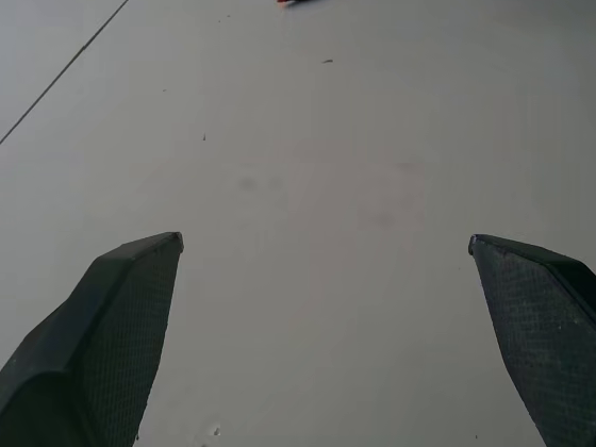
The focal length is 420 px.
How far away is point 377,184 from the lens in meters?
0.195

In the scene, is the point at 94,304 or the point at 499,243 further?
the point at 499,243

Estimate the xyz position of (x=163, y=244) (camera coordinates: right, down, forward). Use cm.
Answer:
(-2.8, 0.4, 8.8)

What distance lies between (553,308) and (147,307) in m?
0.072

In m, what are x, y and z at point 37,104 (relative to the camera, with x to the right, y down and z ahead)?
(-0.140, -0.064, 0.219)

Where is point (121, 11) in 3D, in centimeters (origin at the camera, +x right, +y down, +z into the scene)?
(-11.4, -13.8, 26.5)

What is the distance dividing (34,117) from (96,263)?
185 millimetres

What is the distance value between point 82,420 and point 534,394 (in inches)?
3.01

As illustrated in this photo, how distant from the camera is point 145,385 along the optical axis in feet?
0.255

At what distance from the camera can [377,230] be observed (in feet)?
0.588

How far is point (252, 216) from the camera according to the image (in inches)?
7.23

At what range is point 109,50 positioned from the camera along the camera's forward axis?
243 mm

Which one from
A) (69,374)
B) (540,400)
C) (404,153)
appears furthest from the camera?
(404,153)

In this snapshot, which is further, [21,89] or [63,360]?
[21,89]

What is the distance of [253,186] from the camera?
0.193m

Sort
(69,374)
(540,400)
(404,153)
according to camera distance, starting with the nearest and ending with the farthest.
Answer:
(69,374) < (540,400) < (404,153)

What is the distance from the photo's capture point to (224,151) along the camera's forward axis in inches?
8.04

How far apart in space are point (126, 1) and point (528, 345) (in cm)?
30.3

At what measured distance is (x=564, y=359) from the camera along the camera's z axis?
0.070 m

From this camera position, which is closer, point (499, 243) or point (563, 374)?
point (563, 374)

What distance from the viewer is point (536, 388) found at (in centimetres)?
7.7
